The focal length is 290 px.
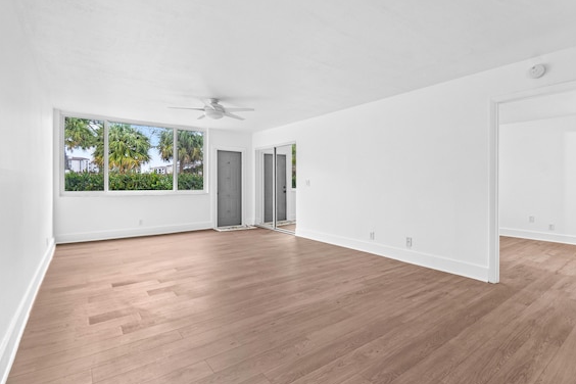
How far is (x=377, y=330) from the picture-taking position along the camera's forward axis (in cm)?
238

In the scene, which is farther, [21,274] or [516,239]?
[516,239]

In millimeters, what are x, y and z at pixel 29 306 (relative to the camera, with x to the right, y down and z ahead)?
(-2364, 1048, 2868)

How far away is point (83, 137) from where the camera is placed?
6.20 m

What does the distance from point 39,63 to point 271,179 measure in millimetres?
5592

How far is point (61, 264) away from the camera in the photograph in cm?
454

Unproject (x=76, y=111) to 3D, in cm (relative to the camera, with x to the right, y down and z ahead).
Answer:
(-415, -159, 596)

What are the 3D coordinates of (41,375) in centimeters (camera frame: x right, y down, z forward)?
(-153, 114, 196)

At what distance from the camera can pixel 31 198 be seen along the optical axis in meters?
3.19

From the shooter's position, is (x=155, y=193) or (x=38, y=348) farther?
(x=155, y=193)

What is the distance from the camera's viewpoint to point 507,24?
2408 millimetres

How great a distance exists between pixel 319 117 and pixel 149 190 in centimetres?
419

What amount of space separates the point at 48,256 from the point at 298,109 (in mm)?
4625

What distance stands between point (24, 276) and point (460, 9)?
14.3 feet

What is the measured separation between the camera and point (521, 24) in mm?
2399

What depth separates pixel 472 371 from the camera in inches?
72.9

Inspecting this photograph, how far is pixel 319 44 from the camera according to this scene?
9.55ft

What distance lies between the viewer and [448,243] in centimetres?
385

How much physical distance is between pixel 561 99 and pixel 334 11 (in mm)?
4319

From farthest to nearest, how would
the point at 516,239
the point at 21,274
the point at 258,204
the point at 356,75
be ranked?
the point at 258,204, the point at 516,239, the point at 356,75, the point at 21,274

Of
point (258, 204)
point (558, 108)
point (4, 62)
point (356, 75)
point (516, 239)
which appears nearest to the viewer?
point (4, 62)

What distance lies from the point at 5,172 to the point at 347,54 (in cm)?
310

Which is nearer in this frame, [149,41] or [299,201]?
[149,41]
